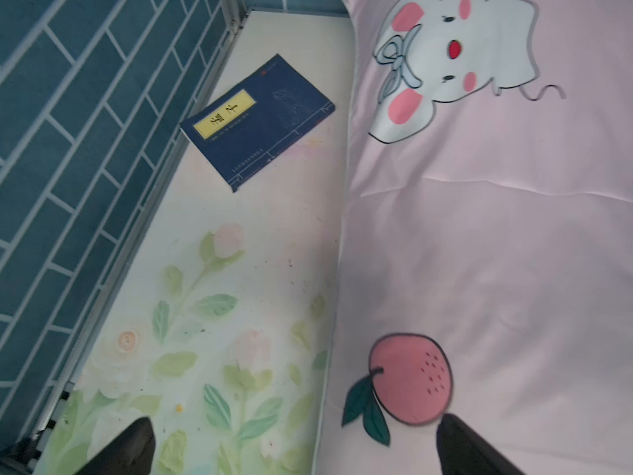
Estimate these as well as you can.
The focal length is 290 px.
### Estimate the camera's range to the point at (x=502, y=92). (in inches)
Approx. 10.1 in.

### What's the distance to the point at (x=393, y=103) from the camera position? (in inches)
Approx. 11.0 in.

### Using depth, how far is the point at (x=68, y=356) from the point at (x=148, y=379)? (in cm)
Approx. 14.7 cm.

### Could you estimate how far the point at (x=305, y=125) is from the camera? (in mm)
Approx. 433 mm.

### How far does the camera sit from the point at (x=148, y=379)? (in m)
Approx. 0.310 m.

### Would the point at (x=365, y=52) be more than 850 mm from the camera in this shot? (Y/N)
N.

